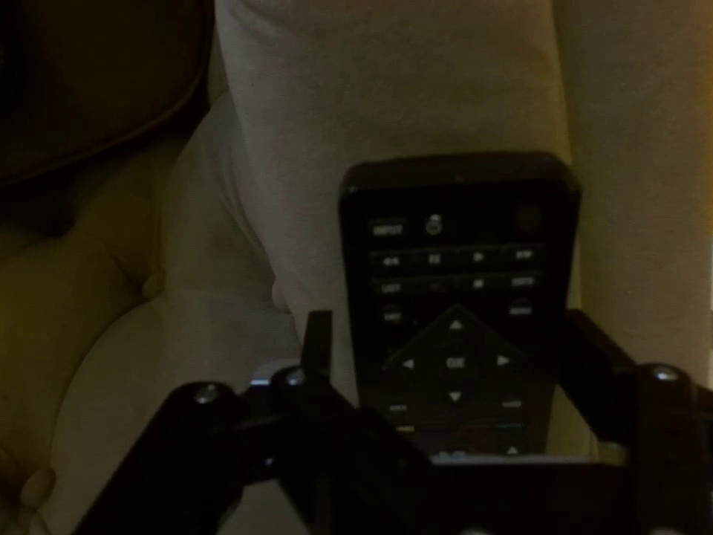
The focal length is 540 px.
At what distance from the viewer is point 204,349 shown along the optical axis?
25.4 cm

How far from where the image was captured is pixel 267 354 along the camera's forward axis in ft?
0.78

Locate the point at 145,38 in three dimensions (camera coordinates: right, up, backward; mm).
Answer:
(-136, 148, -350)

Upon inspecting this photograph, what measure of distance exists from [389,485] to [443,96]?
99 mm

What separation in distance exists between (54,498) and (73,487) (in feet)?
0.06

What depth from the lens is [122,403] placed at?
0.27 m

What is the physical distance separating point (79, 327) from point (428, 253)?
258 millimetres

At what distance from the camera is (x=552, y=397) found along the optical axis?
0.521 ft

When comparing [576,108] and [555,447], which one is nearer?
[576,108]

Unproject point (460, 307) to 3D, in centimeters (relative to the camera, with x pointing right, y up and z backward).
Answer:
(2.8, -1.1, -14.6)

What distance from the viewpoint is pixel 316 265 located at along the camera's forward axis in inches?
6.84

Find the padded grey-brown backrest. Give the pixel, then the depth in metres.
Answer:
(396,82), 0.140 metres

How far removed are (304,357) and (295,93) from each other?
0.07 metres

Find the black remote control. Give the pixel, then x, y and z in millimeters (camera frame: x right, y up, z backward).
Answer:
(459, 245), at (26, 6, -138)

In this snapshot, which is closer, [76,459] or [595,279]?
[595,279]

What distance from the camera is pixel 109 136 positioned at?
375 mm

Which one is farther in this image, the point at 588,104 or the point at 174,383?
the point at 174,383

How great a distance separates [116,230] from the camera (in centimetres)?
36.0

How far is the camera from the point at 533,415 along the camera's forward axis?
0.530ft
